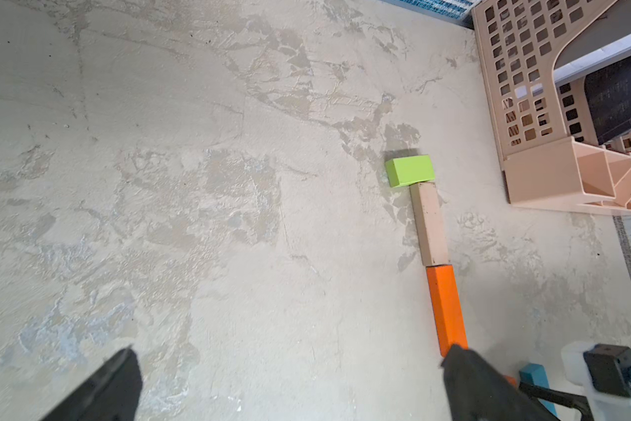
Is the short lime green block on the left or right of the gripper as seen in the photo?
Right.
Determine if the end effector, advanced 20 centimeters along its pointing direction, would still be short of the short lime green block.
Yes.
